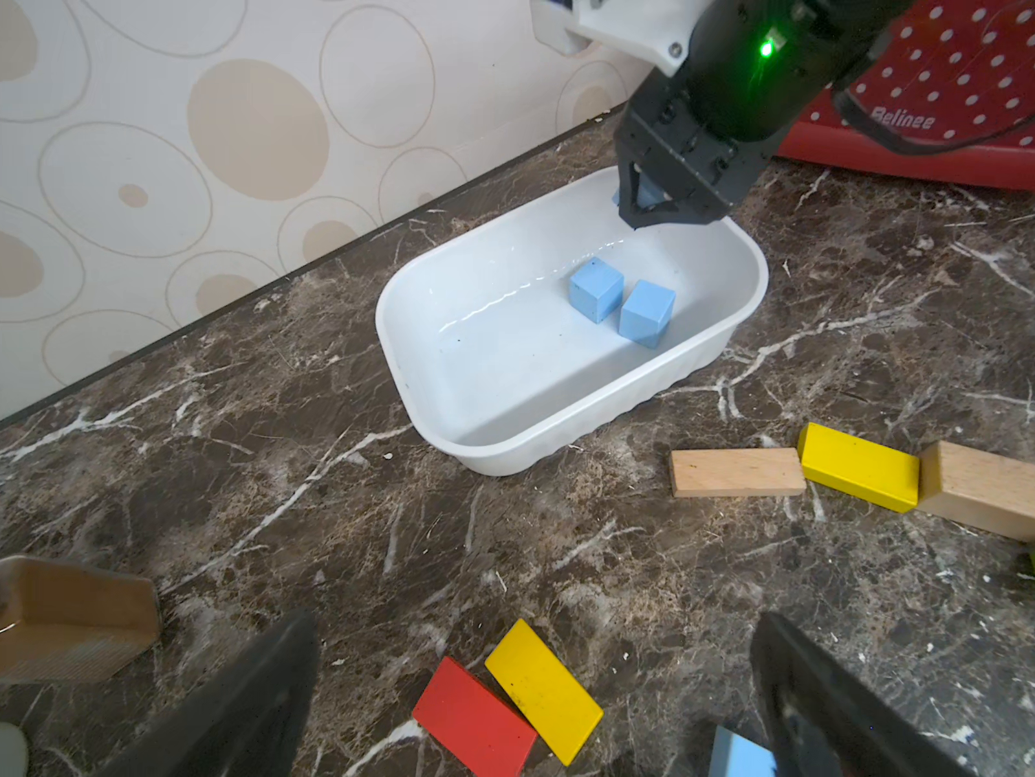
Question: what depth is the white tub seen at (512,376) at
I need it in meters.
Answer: approx. 0.332 meters

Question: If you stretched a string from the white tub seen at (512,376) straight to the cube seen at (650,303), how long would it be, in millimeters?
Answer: approx. 113 millimeters

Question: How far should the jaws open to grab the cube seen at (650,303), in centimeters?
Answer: approx. 3.4 centimeters

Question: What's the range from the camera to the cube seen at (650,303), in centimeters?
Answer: approx. 31.3 centimeters

